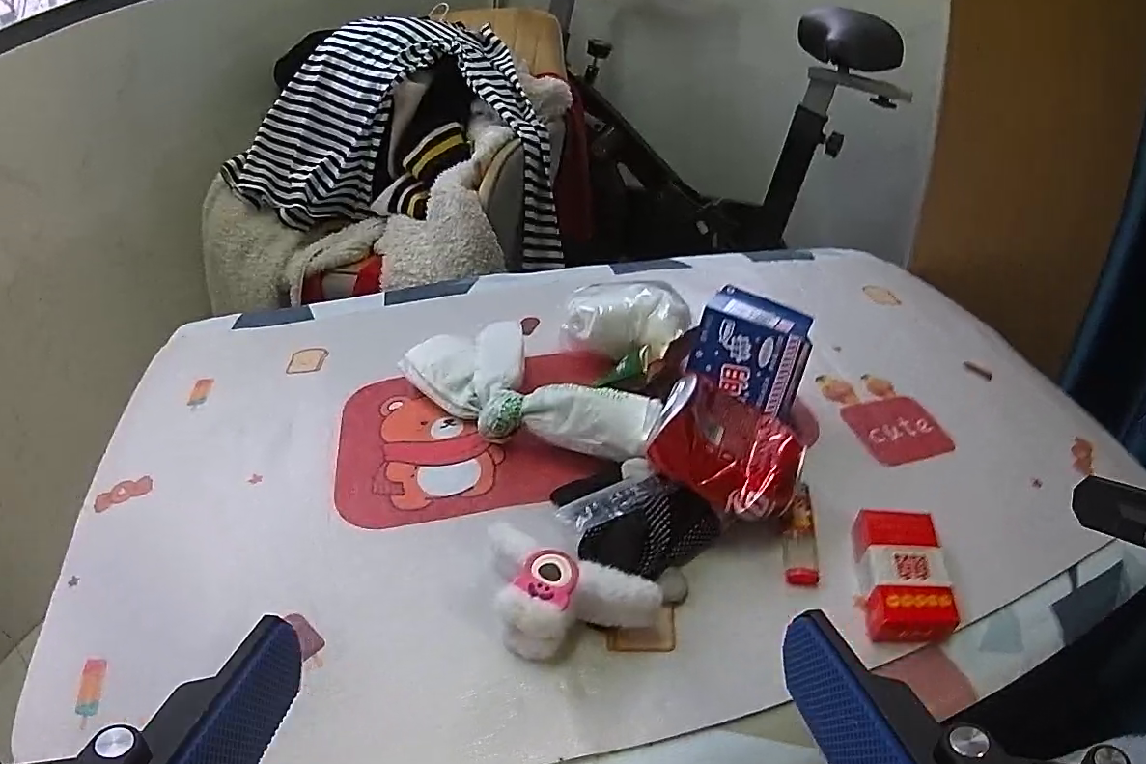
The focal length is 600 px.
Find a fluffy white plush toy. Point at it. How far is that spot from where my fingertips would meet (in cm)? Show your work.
Where the fingertips would meet: at (535, 601), depth ≈ 13.1 cm
Fluffy white plush toy: at (553, 590), depth ≈ 30.7 cm
Forward = object depth − fingertip depth = 30.7 − 13.1 = 17.6 cm
Right of the fingertips ≈ 0.9 cm
Down from the fingertips ≈ 4.1 cm
Distance = √(forward² + right² + down²) = √(17.6² + 0.9² + 4.1²) = 18.1 cm
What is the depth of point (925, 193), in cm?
63.3
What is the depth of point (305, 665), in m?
0.314
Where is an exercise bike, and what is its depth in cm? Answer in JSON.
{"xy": [865, 45], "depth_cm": 74.4}
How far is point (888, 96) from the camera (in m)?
0.793
